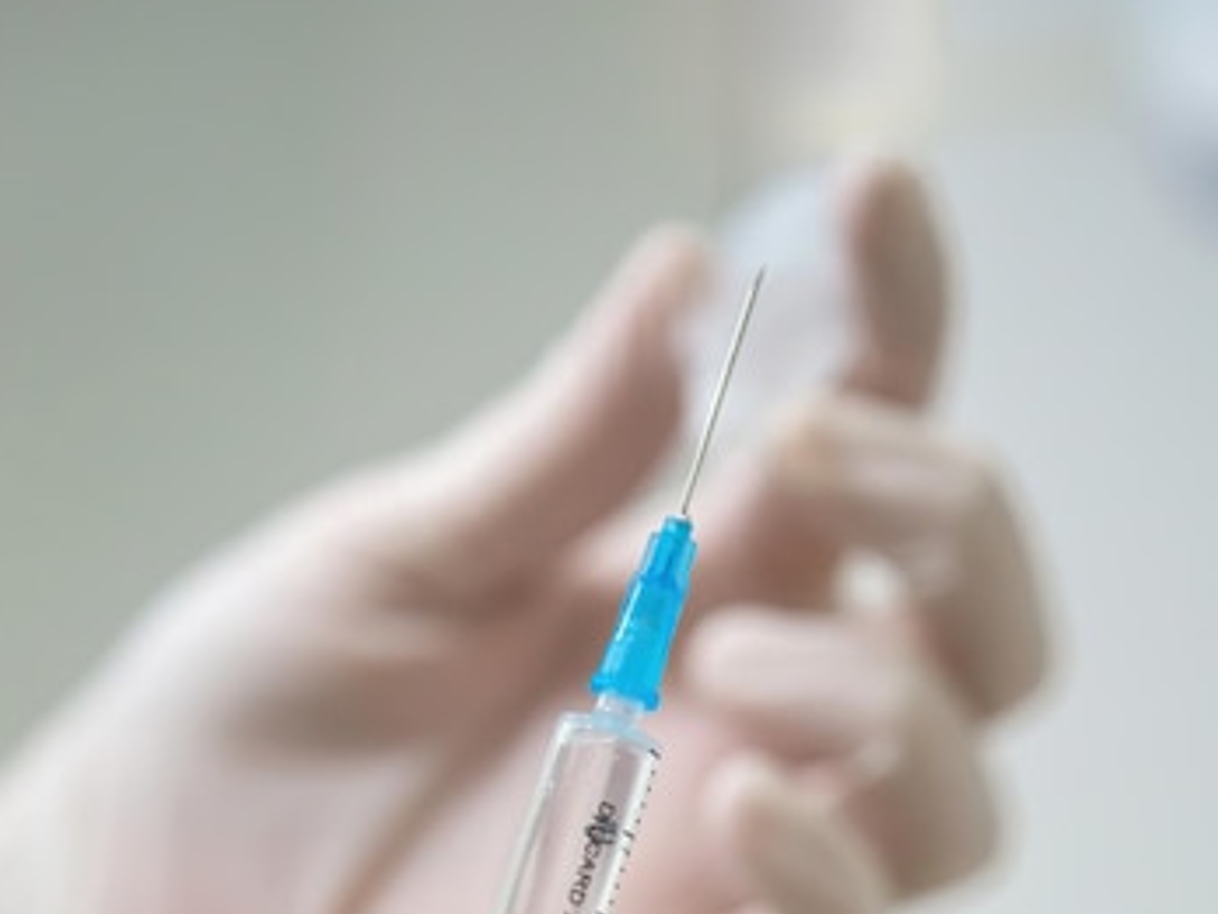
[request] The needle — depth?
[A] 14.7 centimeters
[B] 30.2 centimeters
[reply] [B] 30.2 centimeters
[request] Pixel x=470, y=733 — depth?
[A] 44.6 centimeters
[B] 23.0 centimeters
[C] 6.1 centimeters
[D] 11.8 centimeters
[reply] [A] 44.6 centimeters
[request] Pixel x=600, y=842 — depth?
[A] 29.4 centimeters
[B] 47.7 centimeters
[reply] [A] 29.4 centimeters
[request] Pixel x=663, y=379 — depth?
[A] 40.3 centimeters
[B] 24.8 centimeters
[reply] [A] 40.3 centimeters
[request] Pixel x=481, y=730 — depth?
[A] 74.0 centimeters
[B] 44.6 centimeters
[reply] [B] 44.6 centimeters
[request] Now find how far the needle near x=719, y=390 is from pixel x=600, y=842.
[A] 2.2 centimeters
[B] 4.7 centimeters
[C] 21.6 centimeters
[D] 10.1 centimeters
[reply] [B] 4.7 centimeters
